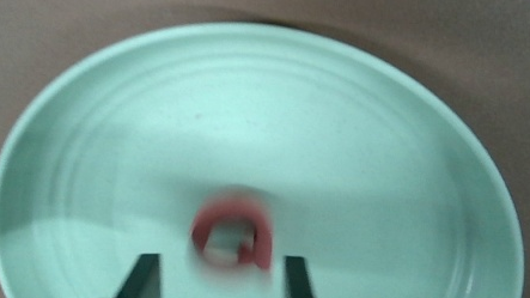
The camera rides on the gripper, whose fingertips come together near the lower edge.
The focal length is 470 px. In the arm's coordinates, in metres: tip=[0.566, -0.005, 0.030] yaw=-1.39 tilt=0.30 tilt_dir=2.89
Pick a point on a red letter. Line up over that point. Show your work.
Red letter: at (236, 233)
Spot straight below the gripper: (236, 234)
Gap right in the image ~ 0.005 m
Gap up in the image ~ 0.019 m
Image right, in the arm's axes = (cos(yaw), sin(yaw)) = (cos(-1.39), sin(-1.39)) = (0.180, -0.984)
Image up, in the arm's axes = (-sin(yaw), cos(yaw)) = (0.984, 0.180)
Move = gap right * image right + gap up * image up = 0.005 * (0.180, -0.984) + 0.019 * (0.984, 0.180) = (0.020, -0.002) m
New position = tip + move = (0.566, -0.005) + (0.020, -0.002) = (0.586, -0.007) m
Distance to move = sqrt(0.020**2 + (-0.002)**2) = 0.02010 m
Already lined up (within 0.02 m)? 0.02010 >= 0.02, so no
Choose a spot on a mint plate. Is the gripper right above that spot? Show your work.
Mint plate: at (366, 103)
Spot straight below the gripper: (236, 234)
Gap right in the image ~ 0.048 m
Gap up in the image ~ 0.064 m
Image right, in the arm's axes = (cos(yaw), sin(yaw)) = (cos(-1.39), sin(-1.39)) = (0.180, -0.984)
Image up, in the arm's axes = (-sin(yaw), cos(yaw)) = (0.984, 0.180)
Move = gap right * image right + gap up * image up = 0.048 * (0.180, -0.984) + 0.064 * (0.984, 0.180) = (0.072, -0.036) m
New position = tip + move = (0.566, -0.005) + (0.072, -0.036) = (0.638, -0.041) m
Distance to move = sqrt(0.072**2 + (-0.036)**2) = 0.080 m
Lined up (within 0.02 m)? 0.080 >= 0.02, so no
